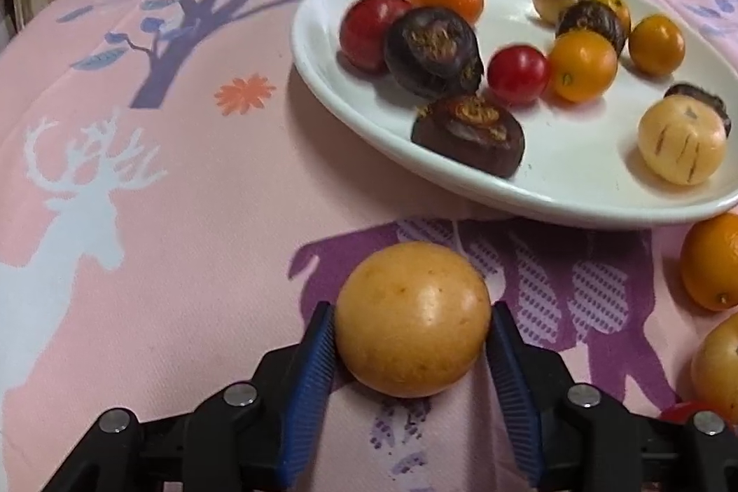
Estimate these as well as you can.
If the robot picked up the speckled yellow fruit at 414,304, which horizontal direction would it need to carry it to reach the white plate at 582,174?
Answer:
right
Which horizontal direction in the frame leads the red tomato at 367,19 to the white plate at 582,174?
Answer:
right
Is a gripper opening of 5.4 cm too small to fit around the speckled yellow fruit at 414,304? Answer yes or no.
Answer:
No
